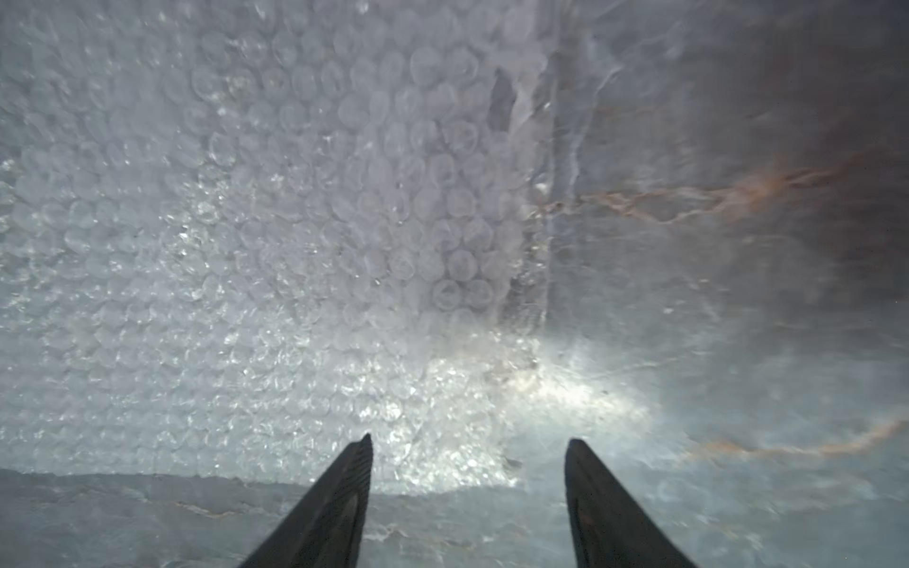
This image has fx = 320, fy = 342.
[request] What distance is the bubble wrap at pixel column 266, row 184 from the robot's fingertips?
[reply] Roughly 4.4 in.
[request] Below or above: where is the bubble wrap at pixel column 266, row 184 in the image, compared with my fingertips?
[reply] Above.
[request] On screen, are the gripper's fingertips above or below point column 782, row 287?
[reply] Below.
